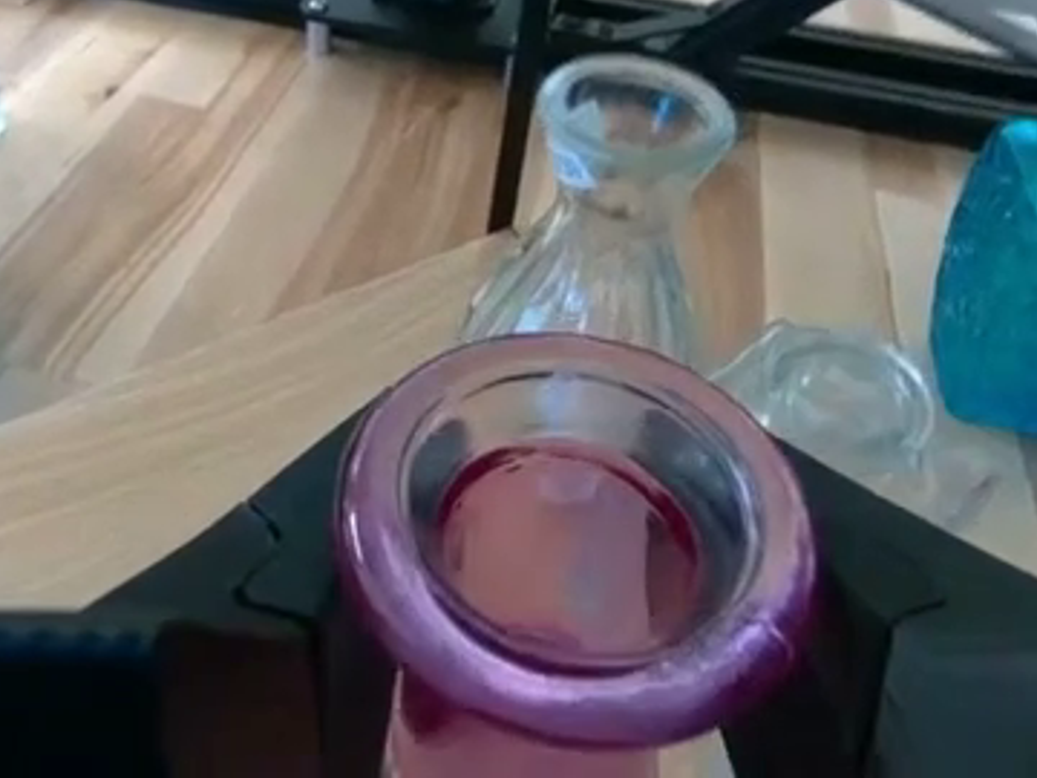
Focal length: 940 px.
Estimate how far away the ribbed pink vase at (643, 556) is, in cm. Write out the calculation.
Physical span: about 3.4 cm
Opposite edges: (341, 556), (810, 556)
Span in pixels = 810 - 341 = 469 px
Depth = focal length * physical span / span in pixels = 940 * 3.4 / 469 = 6.8 cm
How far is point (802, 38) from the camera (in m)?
0.51
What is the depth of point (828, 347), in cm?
16.8
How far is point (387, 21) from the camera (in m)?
0.48
